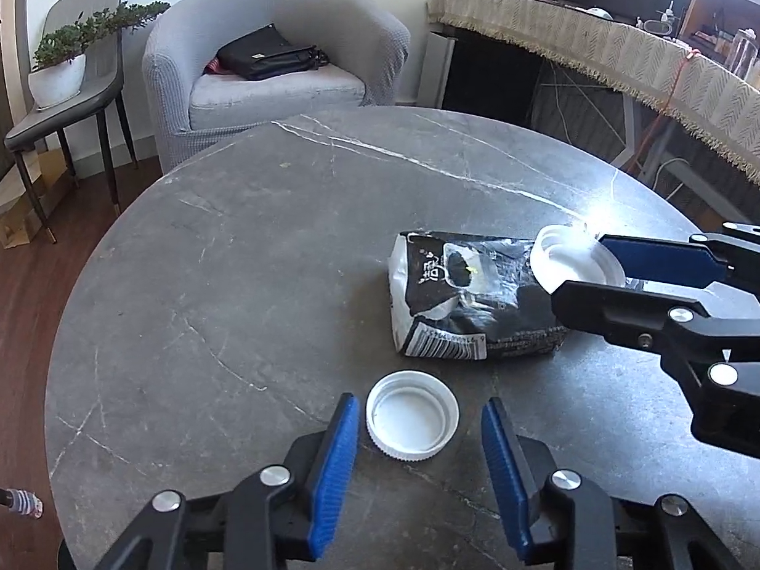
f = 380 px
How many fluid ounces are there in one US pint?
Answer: There are 16 US fluid ounces in one US pint.
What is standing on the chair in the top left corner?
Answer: A potted plant
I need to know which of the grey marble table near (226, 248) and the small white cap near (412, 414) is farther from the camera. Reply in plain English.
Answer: The grey marble table is the more distant one.
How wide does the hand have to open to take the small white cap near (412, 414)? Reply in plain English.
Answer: roughly 32 mm
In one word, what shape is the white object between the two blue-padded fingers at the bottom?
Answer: Round
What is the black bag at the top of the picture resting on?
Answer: A grey armchair
